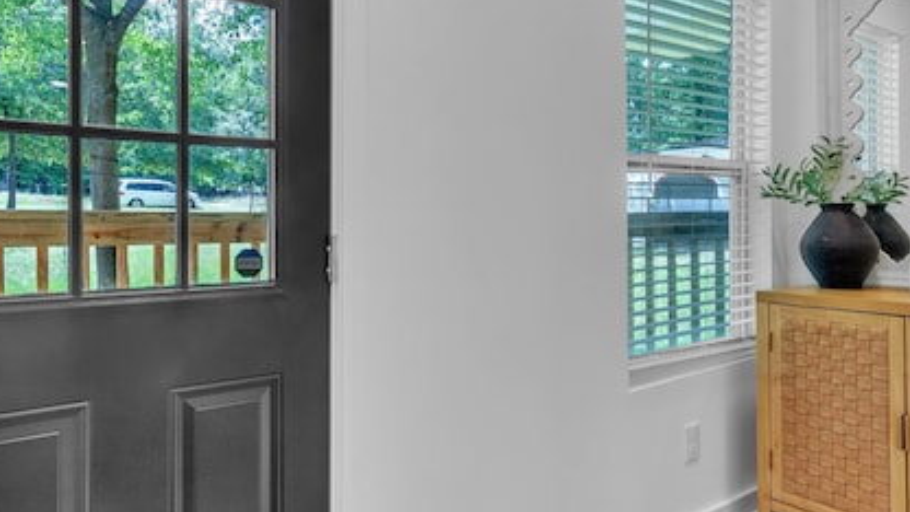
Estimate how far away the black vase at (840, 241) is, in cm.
244.5
